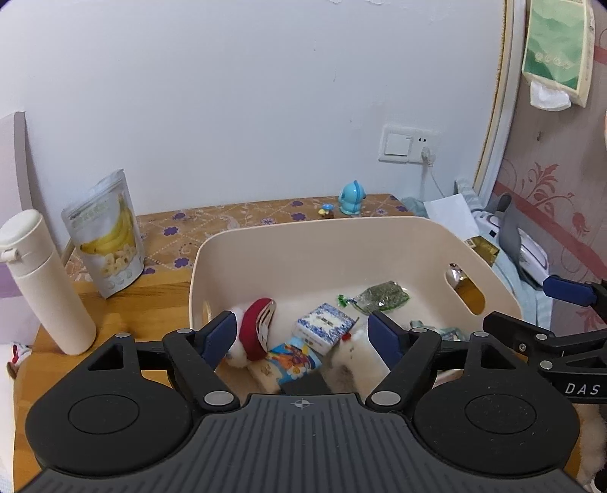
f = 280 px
Question: Let me know the depth of the small blue figurine at (352, 197).
A: 0.844 metres B: 0.346 metres C: 0.221 metres D: 0.540 metres
Answer: D

Question: which one closer to camera, the spot at pixel (71, 333) or the banana-chip pouch at (106, 235)?
A: the spot at pixel (71, 333) B: the banana-chip pouch at (106, 235)
Answer: A

Question: how far away is the small blue figurine at (352, 197) from the wooden table at (125, 315)
A: 0.278 metres B: 0.175 metres C: 0.442 metres
Answer: C

Question: What's the range from the camera to the wooden table at (125, 315)?
A: 0.213 metres B: 0.313 metres
Answer: B

